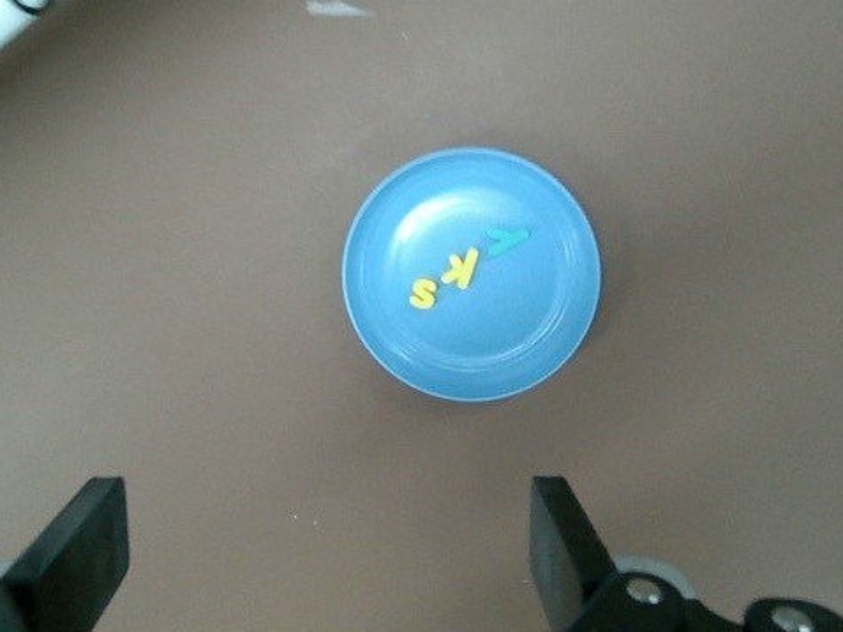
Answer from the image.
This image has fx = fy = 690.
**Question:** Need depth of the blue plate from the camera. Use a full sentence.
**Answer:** Relative to the camera, the blue plate sits at a depth of 539 millimetres.

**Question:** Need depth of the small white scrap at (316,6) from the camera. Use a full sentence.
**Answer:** Relative to the camera, the small white scrap at (316,6) sits at a depth of 545 millimetres.

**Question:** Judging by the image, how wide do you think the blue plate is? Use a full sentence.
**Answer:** Side to side, the width of the blue plate is about 196 millimetres.

